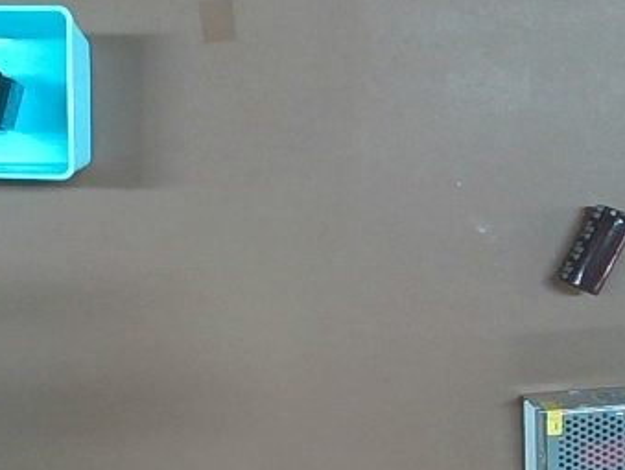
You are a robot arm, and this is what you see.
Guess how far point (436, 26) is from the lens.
20.8 in.
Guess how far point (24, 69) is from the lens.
20.3 in.
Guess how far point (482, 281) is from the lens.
21.6 in.
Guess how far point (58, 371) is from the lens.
21.2 in.
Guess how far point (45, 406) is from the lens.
21.3 in.
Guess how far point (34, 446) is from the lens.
21.4 in.
